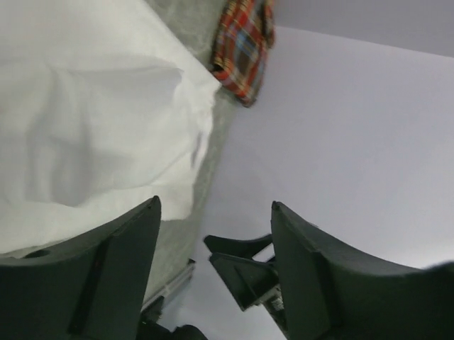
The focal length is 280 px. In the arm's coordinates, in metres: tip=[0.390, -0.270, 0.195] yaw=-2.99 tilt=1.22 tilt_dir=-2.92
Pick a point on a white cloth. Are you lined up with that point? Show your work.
White cloth: at (108, 100)
Going straight down, the gripper lands: left of the image
Offset right in the image ≈ 0.113 m
Offset up in the image ≈ -0.042 m
Image right, in the arm's axes = (cos(yaw), sin(yaw)) = (cos(-2.99), sin(-2.99)) = (-0.989, -0.151)
Image up, in the arm's axes = (-sin(yaw), cos(yaw)) = (0.151, -0.989)
Move = offset right × image right + offset up × image up = 0.113 × (-0.989, -0.151) + (-0.042) × (0.151, -0.989) = (-0.118, 0.024) m
Target = tip + move = (0.390, -0.270) + (-0.118, 0.024) = (0.272, -0.246) m
Length of the move = √((-0.118)² + 0.024²) = 0.120 m
Lined up (within 0.02 m)? 0.120 ≥ 0.02, so no
